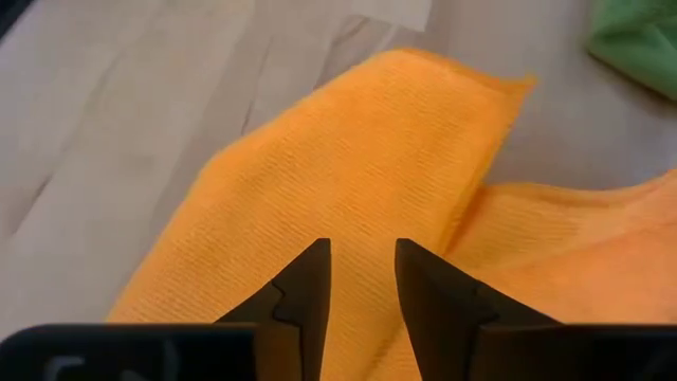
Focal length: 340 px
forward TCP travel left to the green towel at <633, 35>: 11.3 cm.
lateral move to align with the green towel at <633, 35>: Right: 15.6 cm.
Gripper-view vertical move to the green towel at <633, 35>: Up.
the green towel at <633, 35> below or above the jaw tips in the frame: Above.
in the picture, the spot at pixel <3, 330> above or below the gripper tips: Below.
